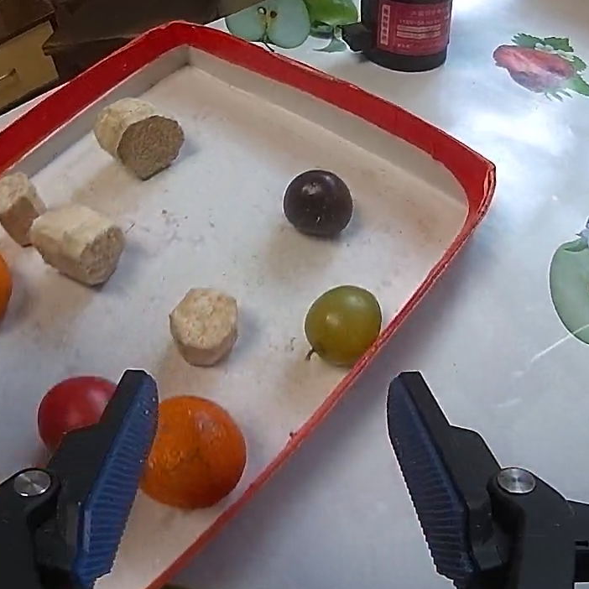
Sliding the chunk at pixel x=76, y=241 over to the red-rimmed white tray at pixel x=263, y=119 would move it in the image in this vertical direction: up.
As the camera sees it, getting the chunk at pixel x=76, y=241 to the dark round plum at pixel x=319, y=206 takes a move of 9.4 centimeters right, 1.4 centimeters up and 1.3 centimeters forward.
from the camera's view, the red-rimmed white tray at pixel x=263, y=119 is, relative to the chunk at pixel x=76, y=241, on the right.
